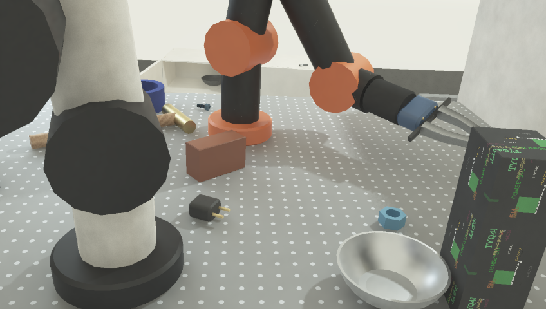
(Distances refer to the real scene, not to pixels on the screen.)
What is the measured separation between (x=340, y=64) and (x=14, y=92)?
0.623m

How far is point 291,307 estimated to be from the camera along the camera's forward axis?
498mm

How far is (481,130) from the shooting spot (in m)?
0.470

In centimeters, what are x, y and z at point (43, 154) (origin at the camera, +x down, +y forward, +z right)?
(-0.1, 79.5, -38.8)

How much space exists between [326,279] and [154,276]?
0.193 m

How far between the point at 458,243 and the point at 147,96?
36.6 cm

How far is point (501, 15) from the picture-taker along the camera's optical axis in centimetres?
100.1

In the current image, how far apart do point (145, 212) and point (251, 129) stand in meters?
0.395

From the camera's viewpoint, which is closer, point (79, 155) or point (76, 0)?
point (76, 0)

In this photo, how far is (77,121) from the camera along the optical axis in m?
0.395

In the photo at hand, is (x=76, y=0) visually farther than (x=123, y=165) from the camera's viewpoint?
No

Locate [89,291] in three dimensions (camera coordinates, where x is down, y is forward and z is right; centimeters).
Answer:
(13.6, 46.3, -18.1)

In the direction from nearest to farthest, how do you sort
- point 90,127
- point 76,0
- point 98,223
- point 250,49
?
1. point 76,0
2. point 90,127
3. point 98,223
4. point 250,49

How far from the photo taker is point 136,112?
41.1cm

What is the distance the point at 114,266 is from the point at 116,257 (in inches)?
0.41

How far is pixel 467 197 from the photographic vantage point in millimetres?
481

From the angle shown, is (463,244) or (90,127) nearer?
(90,127)

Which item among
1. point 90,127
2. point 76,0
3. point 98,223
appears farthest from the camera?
point 98,223

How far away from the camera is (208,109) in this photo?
40.36 inches

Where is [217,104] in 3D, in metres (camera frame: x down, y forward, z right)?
(-0.113, 1.068, -0.127)

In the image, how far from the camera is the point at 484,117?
1.060m

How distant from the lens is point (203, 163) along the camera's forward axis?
28.46 inches

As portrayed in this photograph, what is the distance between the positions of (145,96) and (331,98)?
0.437 meters
